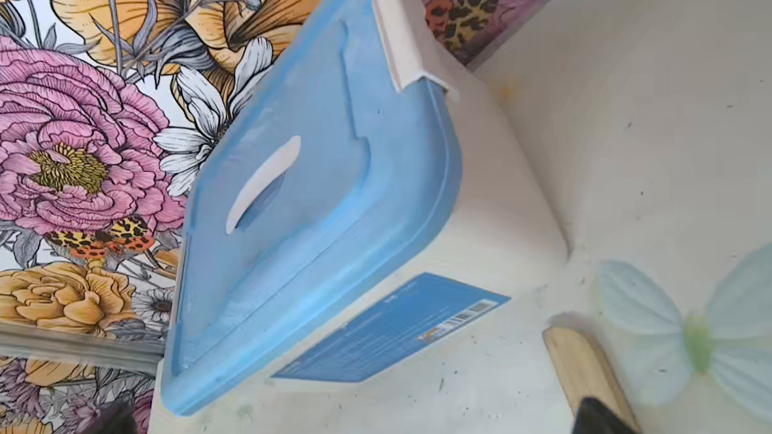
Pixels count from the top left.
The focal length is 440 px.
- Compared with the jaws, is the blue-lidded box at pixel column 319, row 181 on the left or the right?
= left
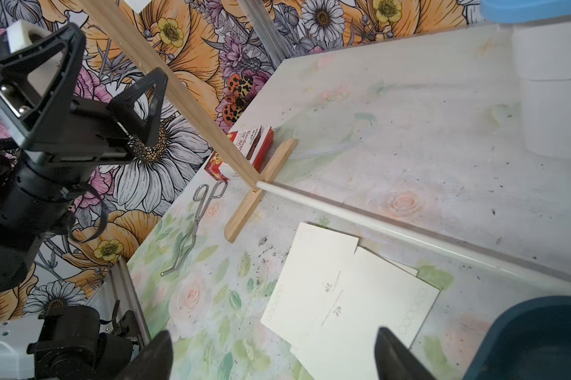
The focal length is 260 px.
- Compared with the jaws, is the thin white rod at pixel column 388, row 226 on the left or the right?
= right
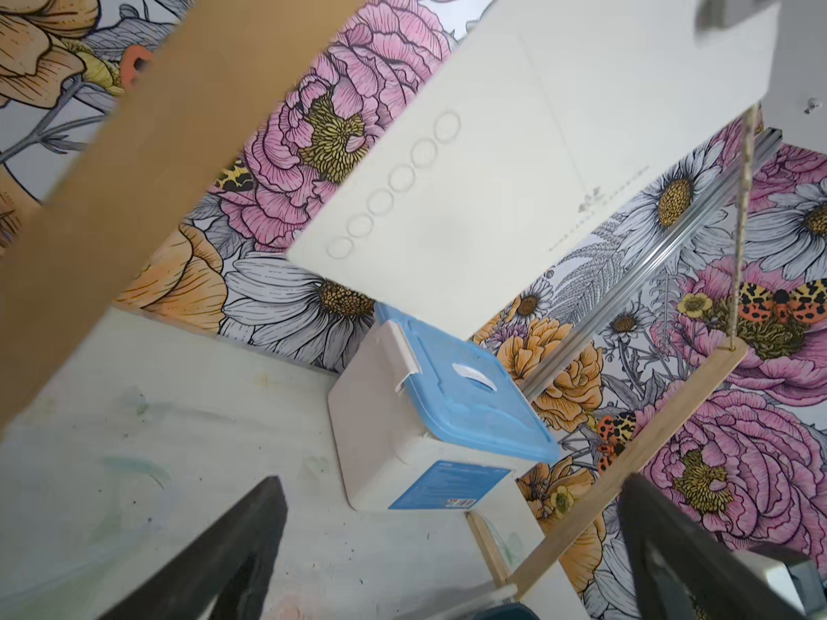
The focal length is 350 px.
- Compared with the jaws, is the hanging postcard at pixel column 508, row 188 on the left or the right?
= right
